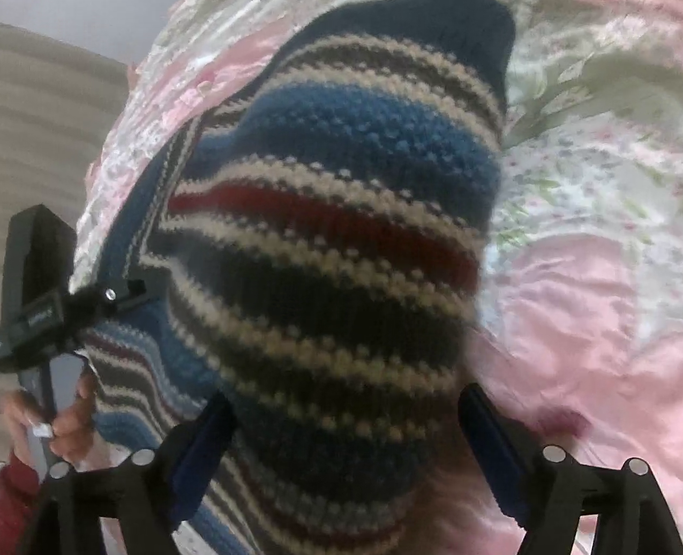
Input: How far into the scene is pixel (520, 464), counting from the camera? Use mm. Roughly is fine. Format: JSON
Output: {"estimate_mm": 65}
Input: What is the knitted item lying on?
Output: It is lying on a pink and white floral quilted cover, which looks like bedding.
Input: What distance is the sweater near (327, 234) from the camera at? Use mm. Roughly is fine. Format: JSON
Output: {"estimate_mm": 82}
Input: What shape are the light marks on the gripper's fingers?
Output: Small and round
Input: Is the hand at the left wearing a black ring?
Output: No, the ring on the hand looks white or silvery.
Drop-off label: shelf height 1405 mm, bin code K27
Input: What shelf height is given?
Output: 1405 mm
